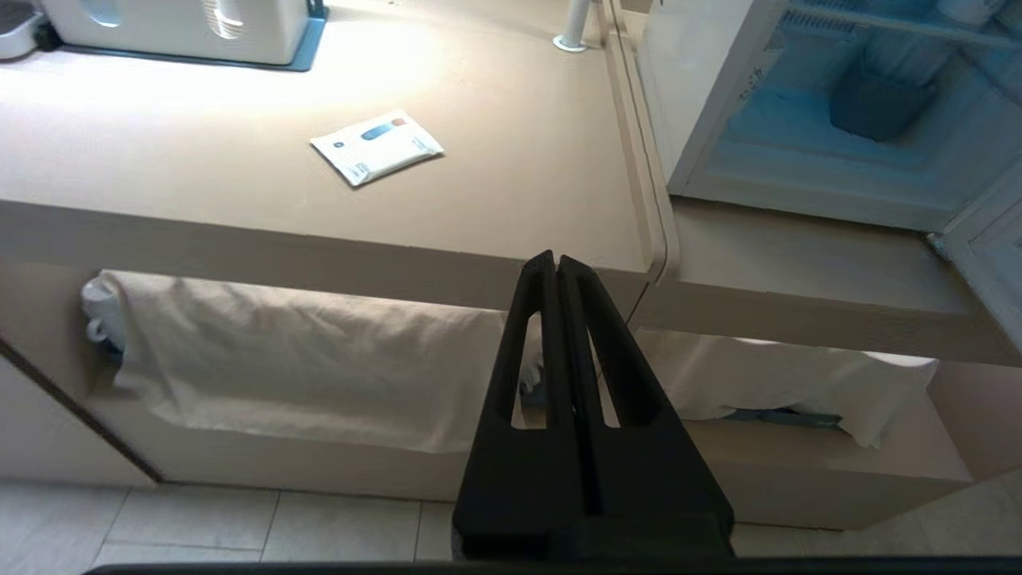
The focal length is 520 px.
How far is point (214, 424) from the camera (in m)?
0.883
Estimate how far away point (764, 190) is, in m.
0.599
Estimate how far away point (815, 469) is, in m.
0.988
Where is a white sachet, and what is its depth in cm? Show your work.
Pixel: (381, 144)
Edge pixels: (331, 163), (425, 130)
Apparent size = √((425 - 331)² + (163 - 130)²) = 100 px
Real size ≈ 11.9 cm
Distance = focal length · real size / apparent size = 520 · 11.9 / 100 = 61.9 cm
